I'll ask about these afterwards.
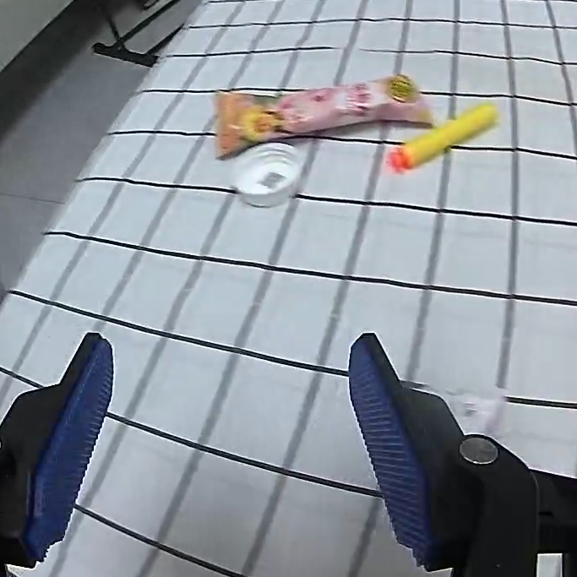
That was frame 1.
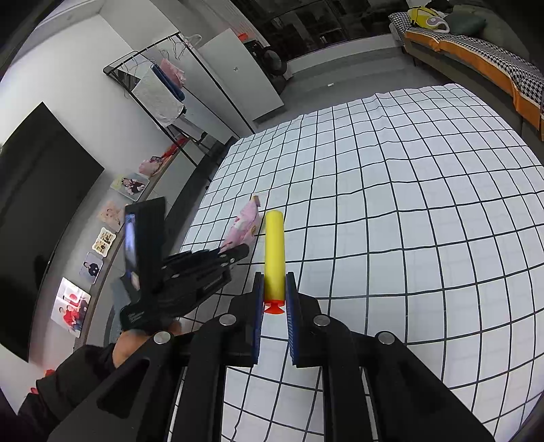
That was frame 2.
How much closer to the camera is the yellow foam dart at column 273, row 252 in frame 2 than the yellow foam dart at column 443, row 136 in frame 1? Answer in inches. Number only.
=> 5.3
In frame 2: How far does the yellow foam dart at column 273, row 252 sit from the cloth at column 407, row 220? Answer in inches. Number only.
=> 6.5
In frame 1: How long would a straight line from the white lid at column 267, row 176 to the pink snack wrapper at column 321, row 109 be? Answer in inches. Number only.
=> 2.0
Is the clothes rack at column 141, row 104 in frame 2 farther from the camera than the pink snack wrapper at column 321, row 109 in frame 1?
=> yes
